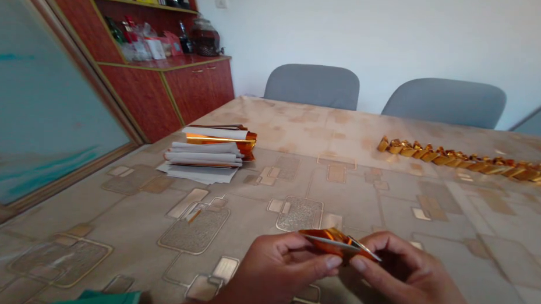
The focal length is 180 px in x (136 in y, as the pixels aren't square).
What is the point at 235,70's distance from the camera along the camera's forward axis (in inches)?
73.68

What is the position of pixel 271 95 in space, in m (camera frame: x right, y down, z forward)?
(0.009, -0.328, 0.801)

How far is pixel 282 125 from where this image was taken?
55.7 centimetres

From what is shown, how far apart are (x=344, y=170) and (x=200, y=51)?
175.0 centimetres

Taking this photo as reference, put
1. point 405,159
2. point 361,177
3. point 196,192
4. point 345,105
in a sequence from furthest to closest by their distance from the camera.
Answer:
point 345,105 > point 405,159 > point 361,177 > point 196,192

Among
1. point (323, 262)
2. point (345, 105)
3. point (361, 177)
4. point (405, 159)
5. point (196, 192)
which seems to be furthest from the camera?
point (345, 105)

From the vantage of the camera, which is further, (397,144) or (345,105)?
(345,105)

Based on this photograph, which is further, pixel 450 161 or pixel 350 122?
pixel 350 122

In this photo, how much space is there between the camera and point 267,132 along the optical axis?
0.515 m

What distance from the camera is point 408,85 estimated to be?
62.1 centimetres

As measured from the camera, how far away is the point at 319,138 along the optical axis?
0.496 meters

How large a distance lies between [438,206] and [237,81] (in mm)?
2056

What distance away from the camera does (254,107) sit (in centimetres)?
66.6

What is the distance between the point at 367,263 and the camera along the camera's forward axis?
170 millimetres

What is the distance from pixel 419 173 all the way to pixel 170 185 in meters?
0.508

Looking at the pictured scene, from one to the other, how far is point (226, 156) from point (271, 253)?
0.222 meters

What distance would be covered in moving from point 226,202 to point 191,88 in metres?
1.295

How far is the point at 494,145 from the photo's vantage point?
487 millimetres

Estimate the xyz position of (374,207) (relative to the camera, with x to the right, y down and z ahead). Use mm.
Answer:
(179, 125, 299)

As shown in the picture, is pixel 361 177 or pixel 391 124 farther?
pixel 391 124

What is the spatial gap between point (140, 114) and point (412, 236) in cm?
166.1

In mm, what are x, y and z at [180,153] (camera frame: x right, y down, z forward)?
(-158, 2, 348)

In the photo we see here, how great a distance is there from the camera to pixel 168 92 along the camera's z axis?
115.5 cm
